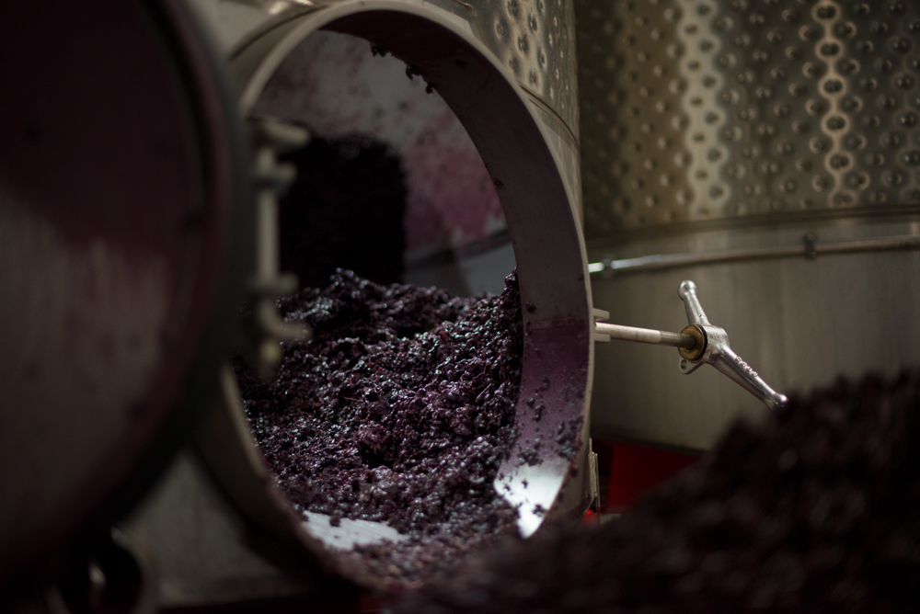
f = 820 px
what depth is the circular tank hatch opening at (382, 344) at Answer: 829mm
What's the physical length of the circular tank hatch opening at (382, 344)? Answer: 557mm
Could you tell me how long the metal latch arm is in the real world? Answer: 168mm
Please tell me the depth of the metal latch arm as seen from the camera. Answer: 677mm
